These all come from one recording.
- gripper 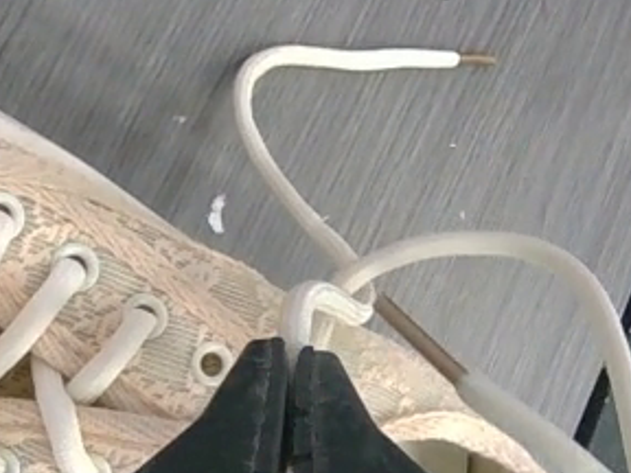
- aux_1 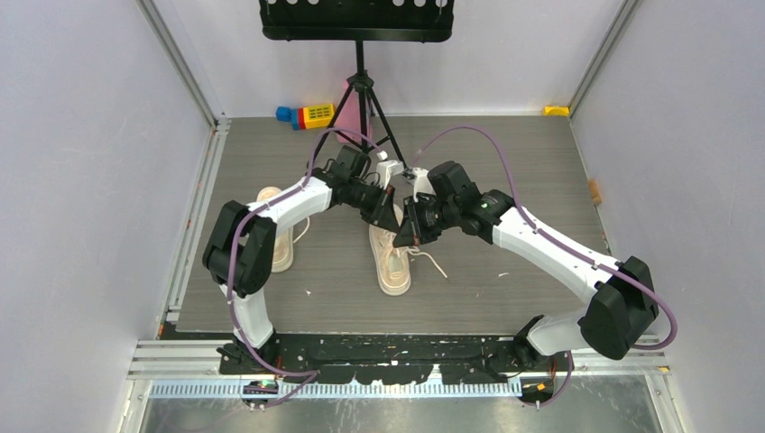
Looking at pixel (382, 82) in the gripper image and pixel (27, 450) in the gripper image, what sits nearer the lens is pixel (27, 450) in the gripper image.
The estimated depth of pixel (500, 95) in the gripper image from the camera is thirty-two centimetres.
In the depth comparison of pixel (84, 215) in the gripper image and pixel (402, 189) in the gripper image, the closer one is pixel (84, 215) in the gripper image.
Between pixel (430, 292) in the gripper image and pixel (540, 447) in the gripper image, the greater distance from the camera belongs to pixel (430, 292) in the gripper image.
